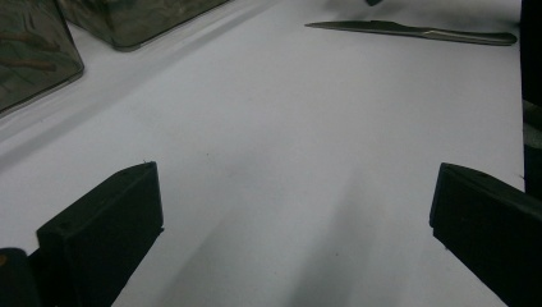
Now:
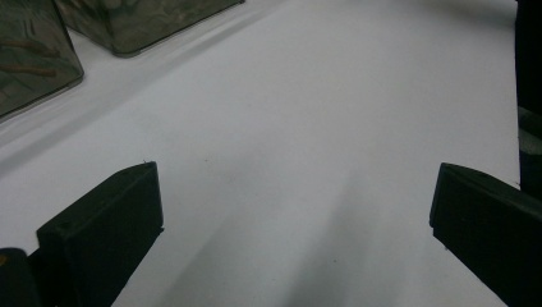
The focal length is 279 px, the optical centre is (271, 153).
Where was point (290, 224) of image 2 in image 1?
[292, 218]
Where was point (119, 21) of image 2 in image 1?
[119, 14]
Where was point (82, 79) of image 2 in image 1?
[82, 74]
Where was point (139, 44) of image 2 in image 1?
[140, 37]
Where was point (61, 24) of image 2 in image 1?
[61, 18]
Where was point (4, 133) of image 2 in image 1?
[5, 128]
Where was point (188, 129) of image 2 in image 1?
[189, 123]
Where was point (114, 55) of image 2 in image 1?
[114, 49]
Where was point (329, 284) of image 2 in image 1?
[331, 278]
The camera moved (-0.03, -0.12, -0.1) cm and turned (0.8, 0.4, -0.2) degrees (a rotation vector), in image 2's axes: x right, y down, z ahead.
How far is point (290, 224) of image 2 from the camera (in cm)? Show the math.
Same point in image 1: (292, 218)
Lens distortion: small
Without the rotation = (292, 218) rotated by (-0.8, -0.4, 0.2) degrees = (290, 222)
Shift in y = 222 - 224 = -2 px, too small to triangulate
Estimated depth ≈ 13.6 cm
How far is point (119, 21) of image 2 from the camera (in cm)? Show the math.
Same point in image 1: (119, 14)
Lens distortion: small
Without the rotation = (119, 14) rotated by (-0.8, -0.4, 0.2) degrees = (118, 18)
Shift in y = 18 - 21 = -3 px, too small to triangulate
Estimated depth ≈ 17.5 cm
